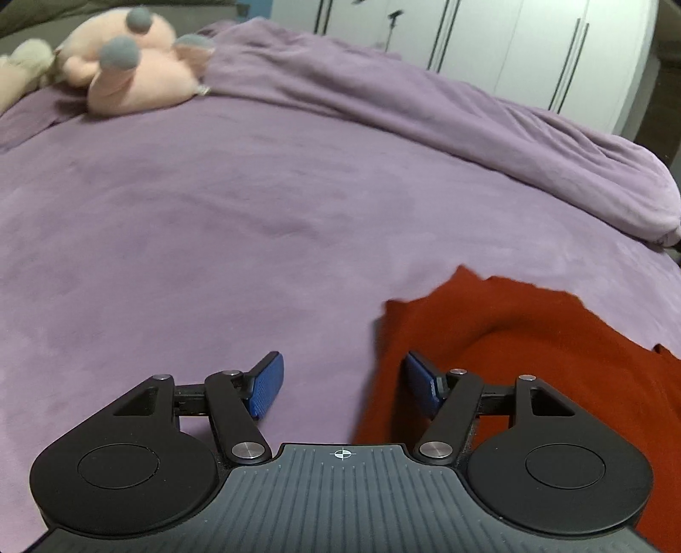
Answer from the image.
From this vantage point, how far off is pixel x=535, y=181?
Roughly 522 mm
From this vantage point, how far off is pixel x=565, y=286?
Roughly 300 mm
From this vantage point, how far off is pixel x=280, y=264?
Roughly 240 mm
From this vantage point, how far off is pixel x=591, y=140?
Roughly 642 mm
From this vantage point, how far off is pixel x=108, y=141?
Roughly 366 mm
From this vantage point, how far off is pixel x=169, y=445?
Roughly 57 mm
